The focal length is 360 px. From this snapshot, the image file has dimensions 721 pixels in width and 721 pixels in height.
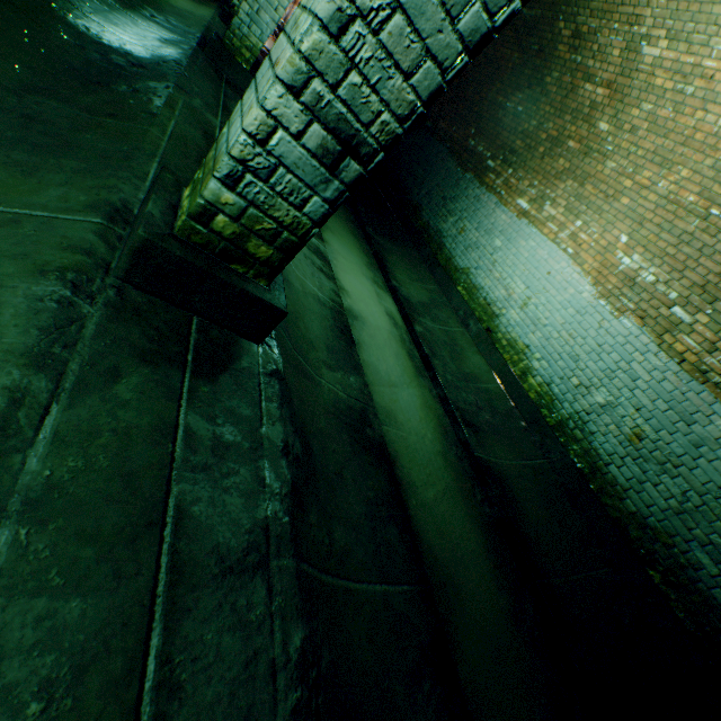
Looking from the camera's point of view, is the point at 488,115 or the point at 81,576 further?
the point at 488,115

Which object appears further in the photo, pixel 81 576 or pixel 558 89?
pixel 558 89

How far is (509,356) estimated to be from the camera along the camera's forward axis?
572 cm

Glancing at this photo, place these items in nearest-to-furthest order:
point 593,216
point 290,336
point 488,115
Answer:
point 290,336, point 593,216, point 488,115

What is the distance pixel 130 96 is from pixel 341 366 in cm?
251

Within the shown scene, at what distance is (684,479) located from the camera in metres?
3.81

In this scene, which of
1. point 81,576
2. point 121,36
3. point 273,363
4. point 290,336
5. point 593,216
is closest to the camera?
point 81,576

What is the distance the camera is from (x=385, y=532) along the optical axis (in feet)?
6.81

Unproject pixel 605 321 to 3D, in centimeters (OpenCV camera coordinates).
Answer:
(334, -53, 491)

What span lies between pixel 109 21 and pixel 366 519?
18.1ft

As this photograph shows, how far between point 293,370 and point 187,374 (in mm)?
769

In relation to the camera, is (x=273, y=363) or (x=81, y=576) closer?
(x=81, y=576)

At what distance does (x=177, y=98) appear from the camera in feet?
9.72

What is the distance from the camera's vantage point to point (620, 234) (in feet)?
16.9

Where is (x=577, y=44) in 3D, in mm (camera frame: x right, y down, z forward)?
(3485, -5078, 5793)

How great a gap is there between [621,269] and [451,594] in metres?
4.86

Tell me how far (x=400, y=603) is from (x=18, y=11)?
477cm

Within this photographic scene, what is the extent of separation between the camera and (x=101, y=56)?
3035 mm

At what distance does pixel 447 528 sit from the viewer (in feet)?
9.34

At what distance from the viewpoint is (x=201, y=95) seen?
349 cm

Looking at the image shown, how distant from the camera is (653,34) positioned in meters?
4.61

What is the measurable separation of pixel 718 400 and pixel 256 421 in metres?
4.87

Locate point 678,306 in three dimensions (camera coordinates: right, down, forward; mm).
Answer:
(3852, -648, 4363)
